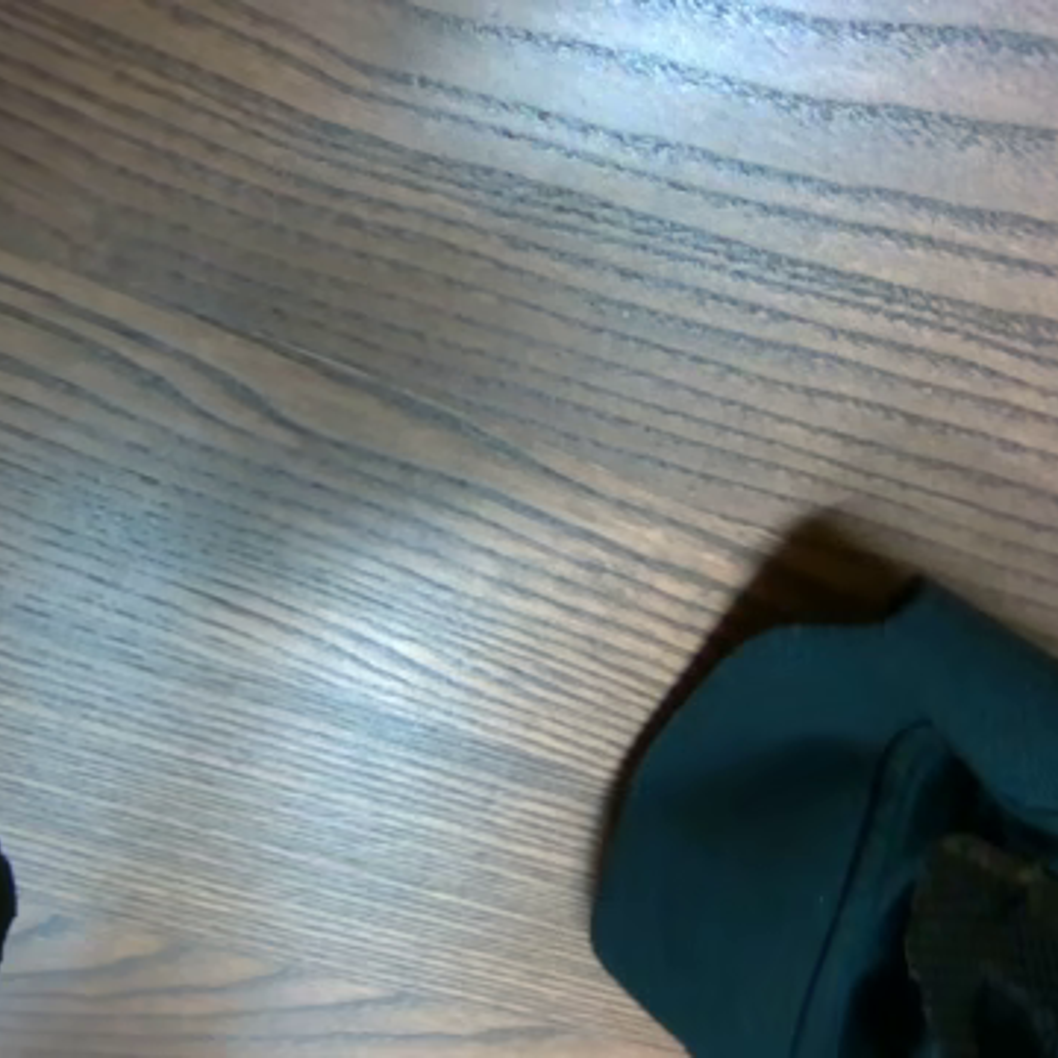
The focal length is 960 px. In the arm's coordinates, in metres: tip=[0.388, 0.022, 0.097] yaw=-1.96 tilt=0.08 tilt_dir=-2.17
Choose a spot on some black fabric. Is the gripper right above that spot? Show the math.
Black fabric: pixel (883, 736)
Going straight down, the gripper lands at: (421, 459)
Offset right in the image ≈ 0.107 m
Offset up in the image ≈ -0.069 m
Image right, in the arm's axes = (cos(yaw), sin(yaw)) = (cos(-1.96), sin(-1.96)) = (-0.379, -0.925)
Image up, in the arm's axes = (-sin(yaw), cos(yaw)) = (0.925, -0.379)
Move = offset right × image right + offset up × image up = 0.107 × (-0.379, -0.925) + (-0.069) × (0.925, -0.379) = (-0.104, -0.073) m
New position = tip + move = (0.388, 0.022) + (-0.104, -0.073) = (0.284, -0.051) m
Distance to move = √((-0.104)² + (-0.073)²) = 0.127 m
Lined up (within 0.02 m)? 0.127 ≥ 0.02, so no
